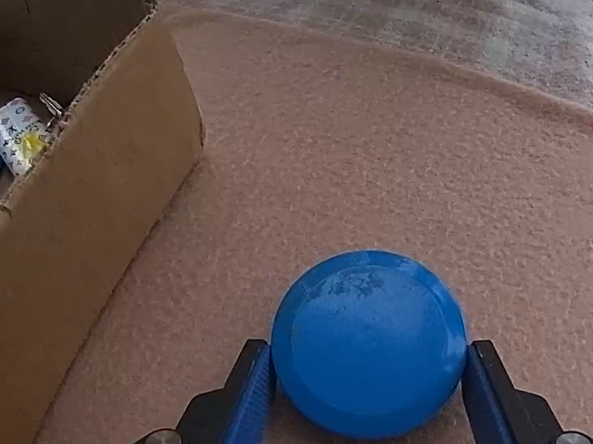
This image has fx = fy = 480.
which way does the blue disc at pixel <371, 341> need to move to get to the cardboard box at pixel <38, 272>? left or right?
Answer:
left
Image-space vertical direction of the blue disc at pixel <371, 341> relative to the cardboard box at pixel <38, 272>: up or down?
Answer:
down
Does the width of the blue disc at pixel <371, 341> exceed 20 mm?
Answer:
Yes.
